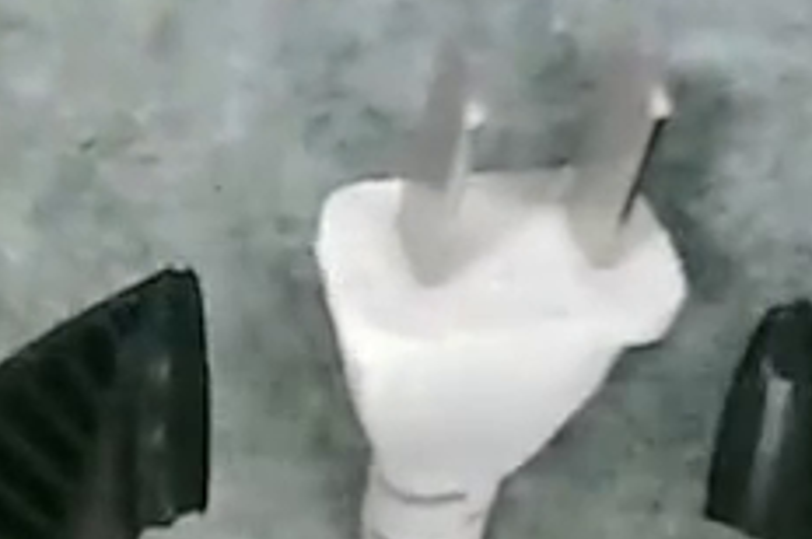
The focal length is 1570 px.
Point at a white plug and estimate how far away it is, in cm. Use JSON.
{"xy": [488, 292], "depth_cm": 11.0}
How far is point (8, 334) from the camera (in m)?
0.129
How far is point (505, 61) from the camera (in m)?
0.110
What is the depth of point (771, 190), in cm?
10.9
